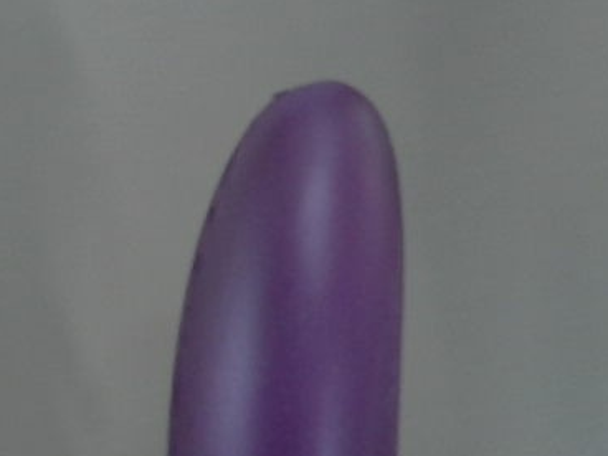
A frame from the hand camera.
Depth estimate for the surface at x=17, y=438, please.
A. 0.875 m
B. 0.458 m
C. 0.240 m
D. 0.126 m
C. 0.240 m
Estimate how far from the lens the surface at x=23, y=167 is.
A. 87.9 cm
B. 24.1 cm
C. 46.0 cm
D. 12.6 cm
B. 24.1 cm
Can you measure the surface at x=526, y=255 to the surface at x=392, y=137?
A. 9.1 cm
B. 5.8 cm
B. 5.8 cm
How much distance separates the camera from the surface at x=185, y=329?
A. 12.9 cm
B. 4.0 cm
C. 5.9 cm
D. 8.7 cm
A. 12.9 cm
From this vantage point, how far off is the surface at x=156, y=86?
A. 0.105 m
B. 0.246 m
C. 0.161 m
B. 0.246 m
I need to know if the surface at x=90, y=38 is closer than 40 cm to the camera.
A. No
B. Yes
B. Yes
